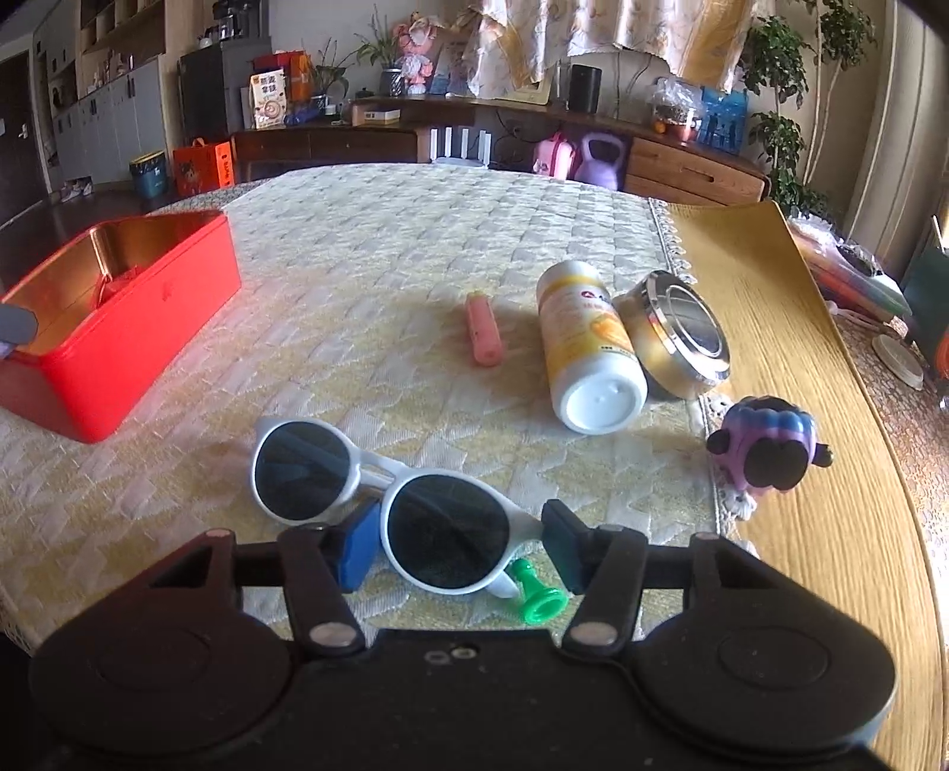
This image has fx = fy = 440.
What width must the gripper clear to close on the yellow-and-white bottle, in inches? About 1.6 in
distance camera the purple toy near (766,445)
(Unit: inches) About 6.3 in
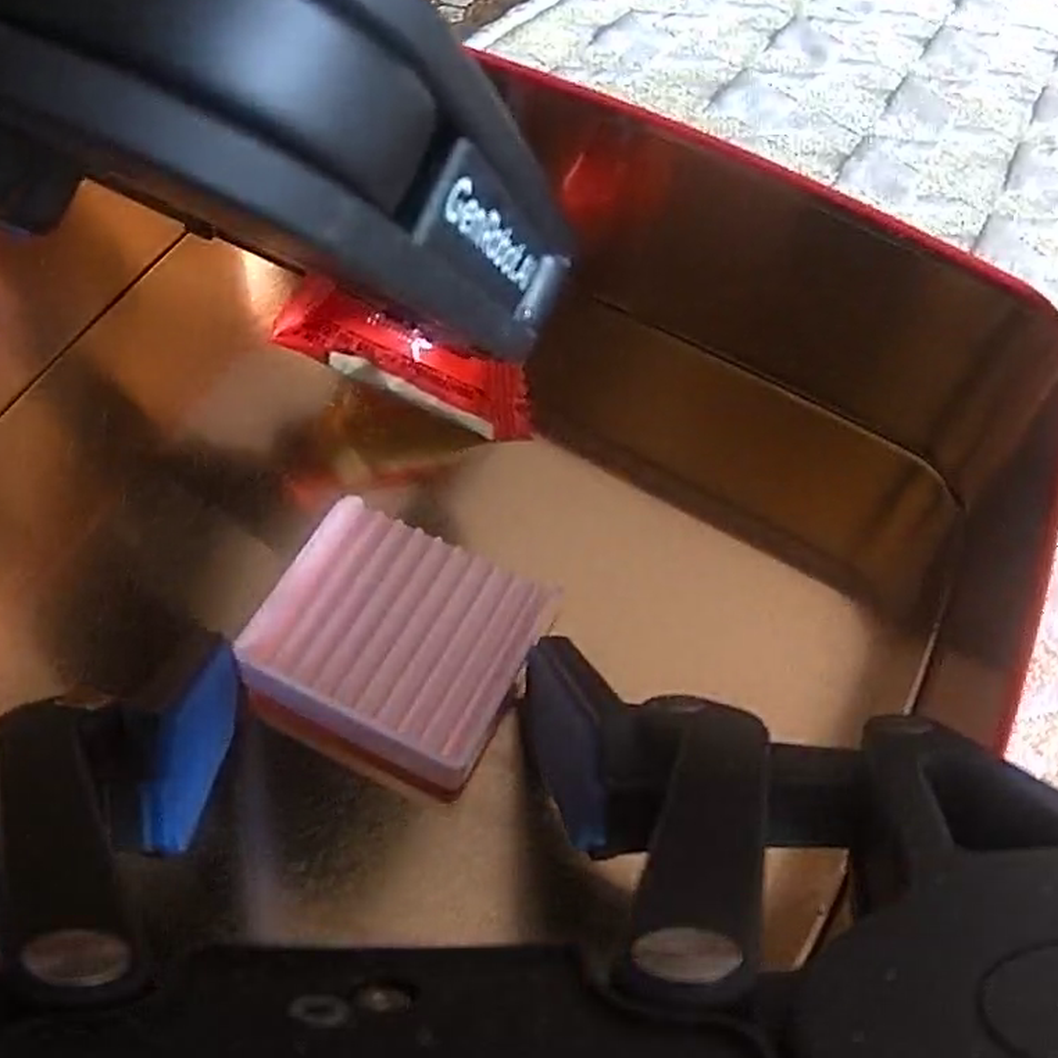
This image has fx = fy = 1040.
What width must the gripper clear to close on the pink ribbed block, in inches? About 1.7 in
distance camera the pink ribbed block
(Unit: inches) About 6.6 in
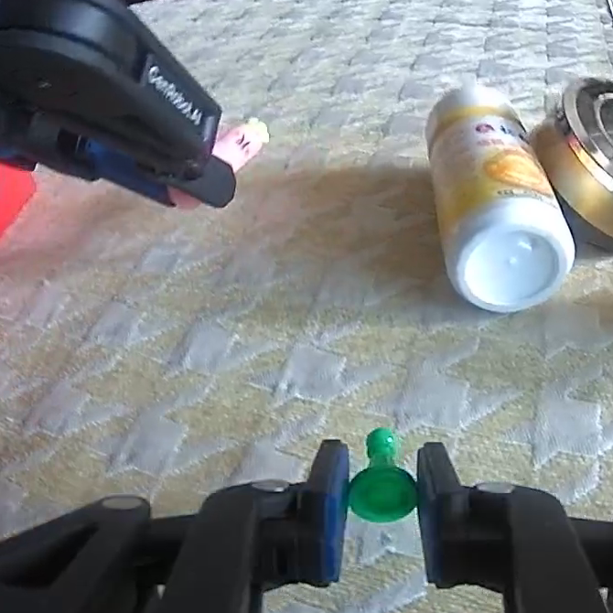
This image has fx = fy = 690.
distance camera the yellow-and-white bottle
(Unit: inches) About 8.8 in
